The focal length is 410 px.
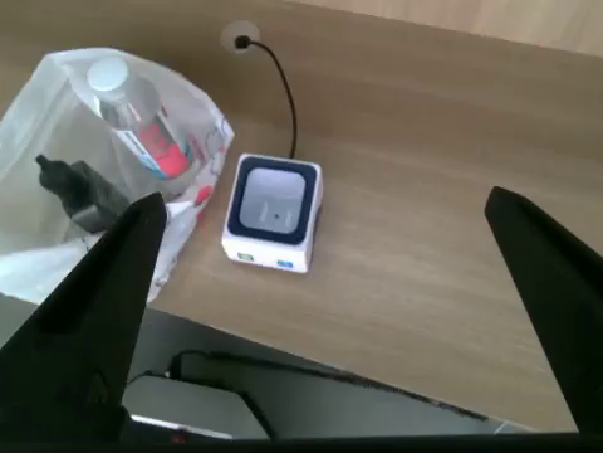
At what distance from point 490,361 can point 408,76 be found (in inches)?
14.53

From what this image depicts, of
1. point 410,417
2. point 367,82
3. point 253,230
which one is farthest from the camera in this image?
point 410,417

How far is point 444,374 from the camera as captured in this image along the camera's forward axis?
1.417ft

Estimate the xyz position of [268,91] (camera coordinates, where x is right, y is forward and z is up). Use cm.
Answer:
(-4.5, 56.6, 18.6)

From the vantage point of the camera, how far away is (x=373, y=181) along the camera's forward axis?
50.8cm

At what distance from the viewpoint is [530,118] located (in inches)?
20.71

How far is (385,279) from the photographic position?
18.39 inches

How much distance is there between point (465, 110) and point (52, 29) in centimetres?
62.6

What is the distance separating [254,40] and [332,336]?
1.414ft

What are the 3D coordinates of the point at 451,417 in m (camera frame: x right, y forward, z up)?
(0.390, 1.072, -0.494)

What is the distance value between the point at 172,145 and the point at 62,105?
0.622 ft

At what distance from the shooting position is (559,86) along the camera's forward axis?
0.539m

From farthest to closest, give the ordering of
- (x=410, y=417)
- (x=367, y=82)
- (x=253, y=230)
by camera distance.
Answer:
(x=410, y=417), (x=367, y=82), (x=253, y=230)

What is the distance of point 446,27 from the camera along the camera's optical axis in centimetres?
57.2

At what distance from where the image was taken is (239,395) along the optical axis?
102.1 centimetres

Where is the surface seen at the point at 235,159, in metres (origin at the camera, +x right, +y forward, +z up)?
(-0.084, 0.532, 0.087)

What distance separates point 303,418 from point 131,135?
944mm

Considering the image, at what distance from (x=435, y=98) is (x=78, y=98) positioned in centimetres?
46.3

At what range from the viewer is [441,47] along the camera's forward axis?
0.569m

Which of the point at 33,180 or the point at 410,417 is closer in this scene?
the point at 33,180

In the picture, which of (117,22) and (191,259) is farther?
(117,22)

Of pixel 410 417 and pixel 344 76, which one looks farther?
pixel 410 417

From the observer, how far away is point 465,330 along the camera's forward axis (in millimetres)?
445
